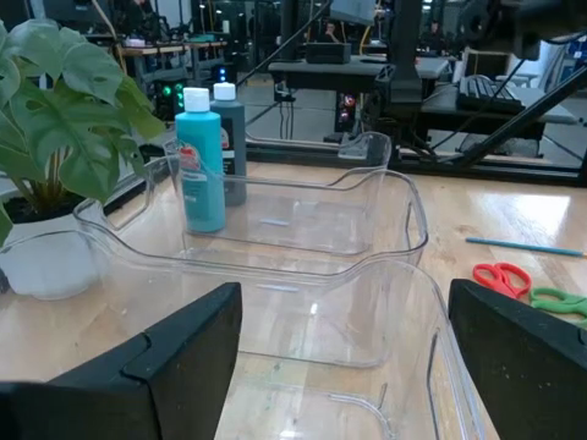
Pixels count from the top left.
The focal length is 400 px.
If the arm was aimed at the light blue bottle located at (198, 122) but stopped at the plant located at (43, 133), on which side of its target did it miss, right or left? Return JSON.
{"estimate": "left"}
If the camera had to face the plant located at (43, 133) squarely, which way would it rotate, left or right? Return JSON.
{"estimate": "left"}
